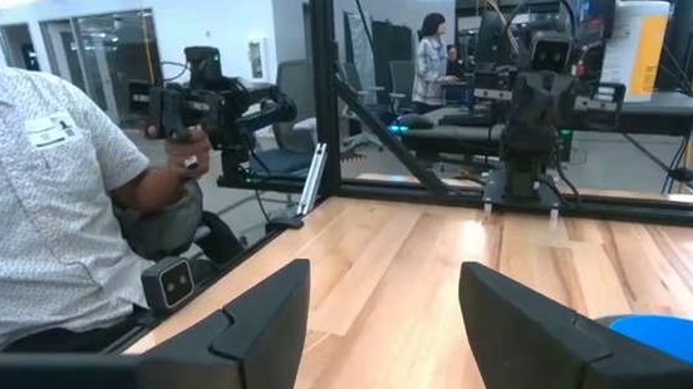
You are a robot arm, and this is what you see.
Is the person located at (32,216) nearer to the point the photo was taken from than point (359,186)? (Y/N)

Y

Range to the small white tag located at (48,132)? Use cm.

62cm

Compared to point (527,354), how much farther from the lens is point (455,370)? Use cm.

28cm

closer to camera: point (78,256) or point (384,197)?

Point (78,256)

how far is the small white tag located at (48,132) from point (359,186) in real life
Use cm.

54cm

